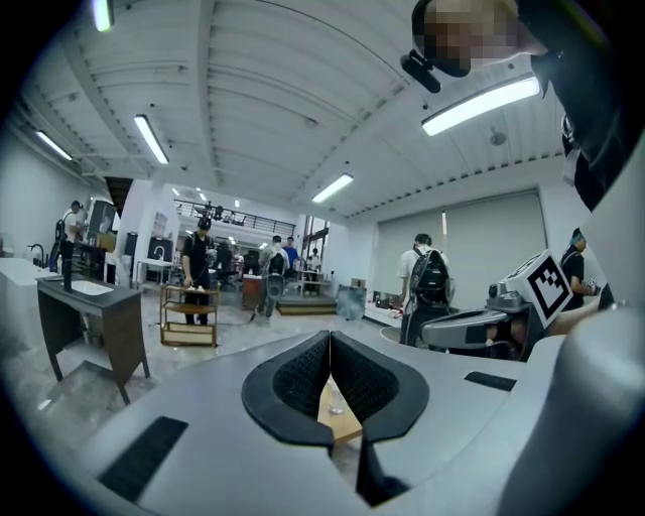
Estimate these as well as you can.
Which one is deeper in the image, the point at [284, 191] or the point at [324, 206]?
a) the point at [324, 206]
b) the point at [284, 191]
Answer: a)
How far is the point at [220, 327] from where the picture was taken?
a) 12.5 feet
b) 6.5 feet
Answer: b)
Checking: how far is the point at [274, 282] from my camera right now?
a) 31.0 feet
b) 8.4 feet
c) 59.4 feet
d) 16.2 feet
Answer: b)
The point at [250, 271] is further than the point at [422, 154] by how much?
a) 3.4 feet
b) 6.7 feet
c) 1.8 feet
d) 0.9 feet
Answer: b)
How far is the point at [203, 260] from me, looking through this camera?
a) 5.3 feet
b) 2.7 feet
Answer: a)
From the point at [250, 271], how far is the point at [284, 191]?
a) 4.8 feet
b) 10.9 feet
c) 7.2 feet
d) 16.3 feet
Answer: c)
